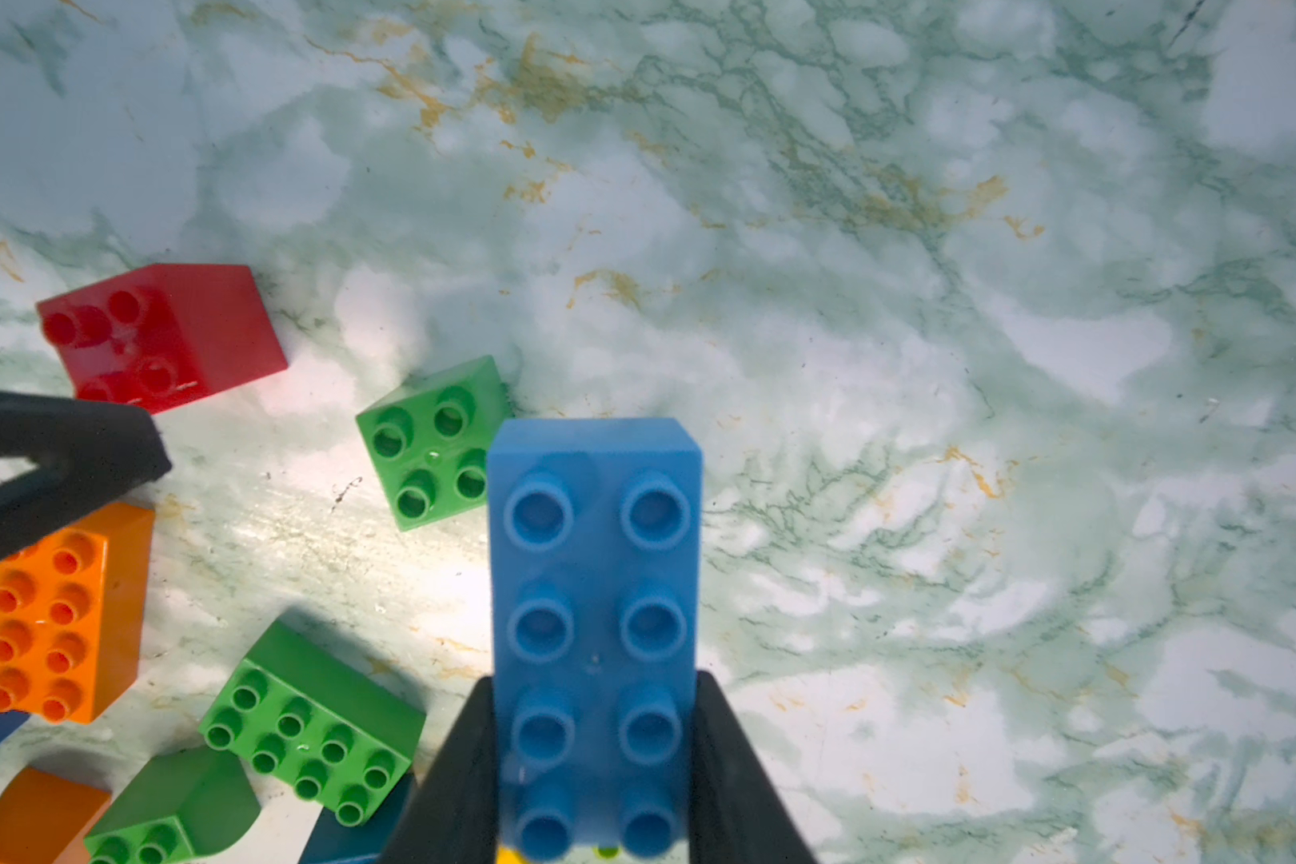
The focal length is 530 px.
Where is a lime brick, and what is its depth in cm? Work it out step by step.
Position in the image: (321, 729)
Endpoints: (232, 676), (397, 780)
Size in the image = √((397 - 232)² + (780 - 676)²) = 195 px
Actual size ≈ 6.1 cm
Depth = focal length · actual size / size in the image = 530 · 6.1 / 195 = 16.6 cm
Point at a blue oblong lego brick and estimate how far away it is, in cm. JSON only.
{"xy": [592, 486], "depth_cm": 7.5}
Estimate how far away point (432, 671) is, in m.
0.194
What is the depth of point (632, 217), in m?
0.165
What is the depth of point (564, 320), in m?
0.171
